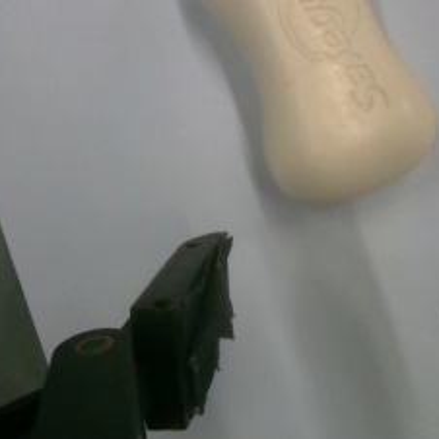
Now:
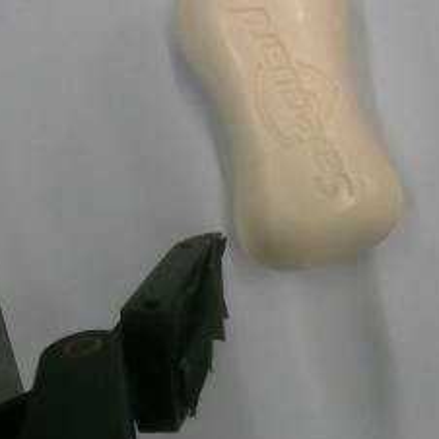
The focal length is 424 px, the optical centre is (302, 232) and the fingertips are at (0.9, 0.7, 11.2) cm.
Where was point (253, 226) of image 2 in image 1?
[288, 151]
